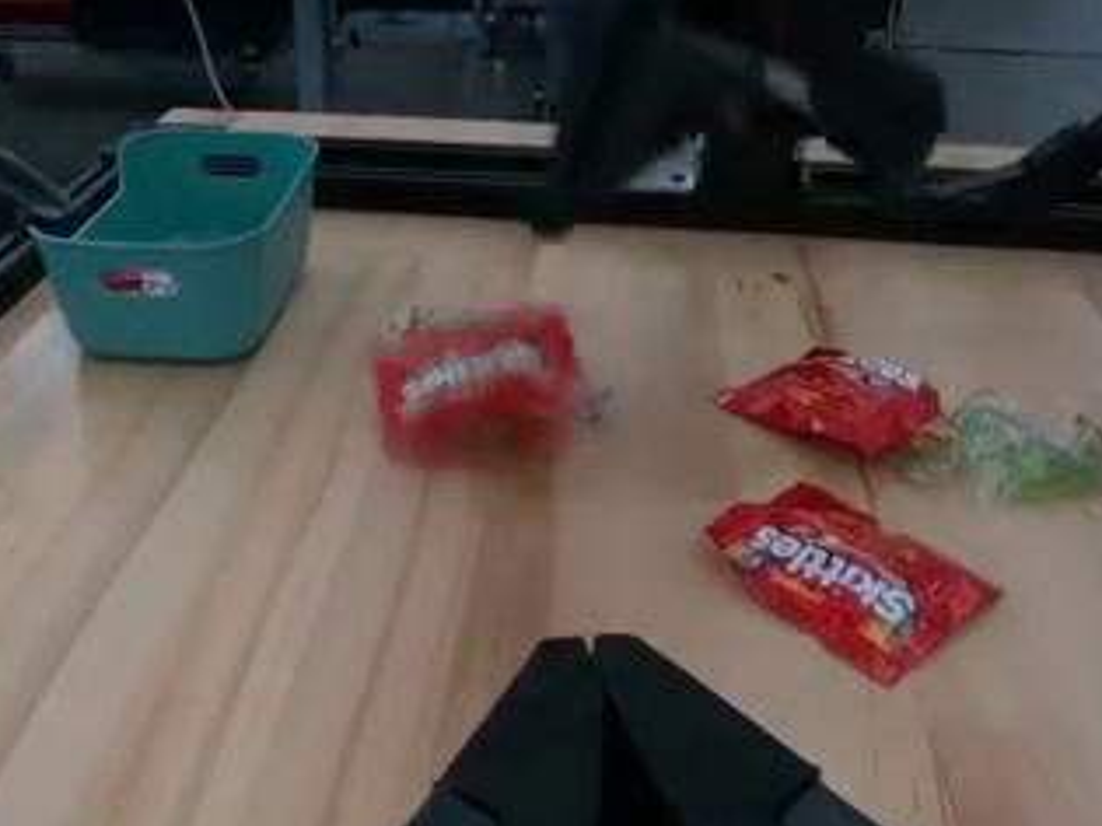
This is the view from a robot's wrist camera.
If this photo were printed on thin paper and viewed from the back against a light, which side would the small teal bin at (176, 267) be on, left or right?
Right.
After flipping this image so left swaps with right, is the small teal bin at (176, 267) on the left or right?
Right.
